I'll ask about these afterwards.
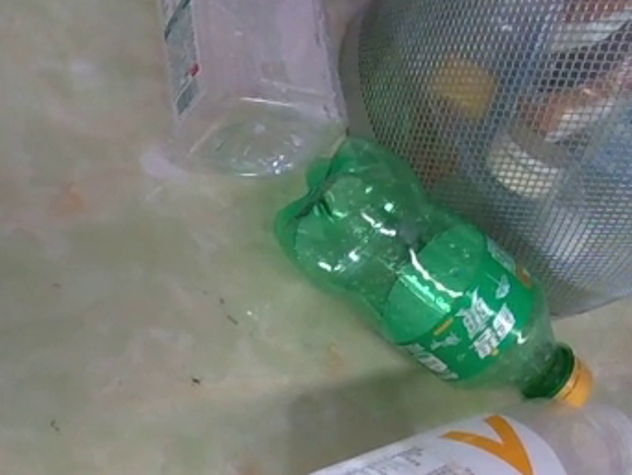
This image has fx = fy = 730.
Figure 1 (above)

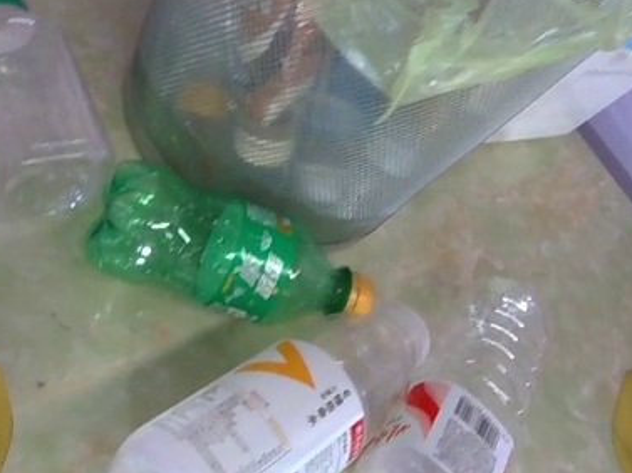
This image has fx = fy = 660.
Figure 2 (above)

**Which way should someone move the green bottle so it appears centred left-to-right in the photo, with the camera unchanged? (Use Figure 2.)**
Right

